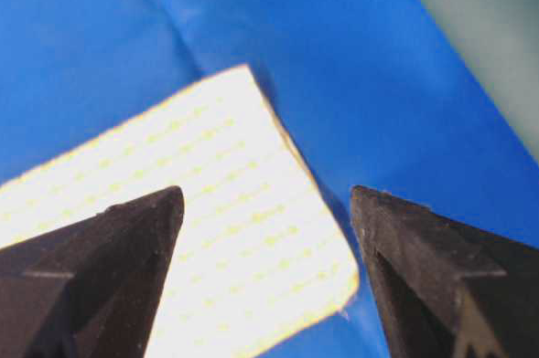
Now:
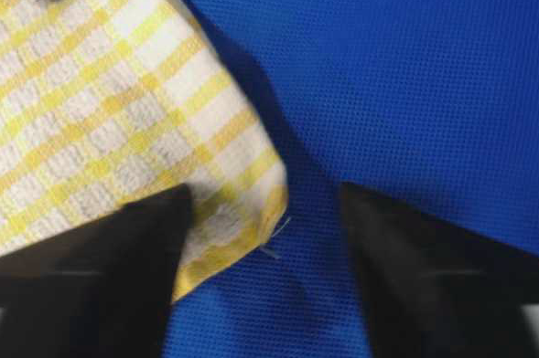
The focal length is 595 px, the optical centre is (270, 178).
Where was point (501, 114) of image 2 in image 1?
hidden
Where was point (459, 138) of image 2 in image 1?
hidden
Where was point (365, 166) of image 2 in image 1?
hidden
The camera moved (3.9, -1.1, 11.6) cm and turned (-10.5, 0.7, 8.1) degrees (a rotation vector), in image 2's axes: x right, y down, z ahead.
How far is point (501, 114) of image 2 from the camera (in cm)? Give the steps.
In image 1: hidden, so can't triangulate
Depth: about 16.8 cm
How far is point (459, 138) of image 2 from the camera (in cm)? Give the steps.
In image 1: hidden, so can't triangulate
Depth: about 16.8 cm
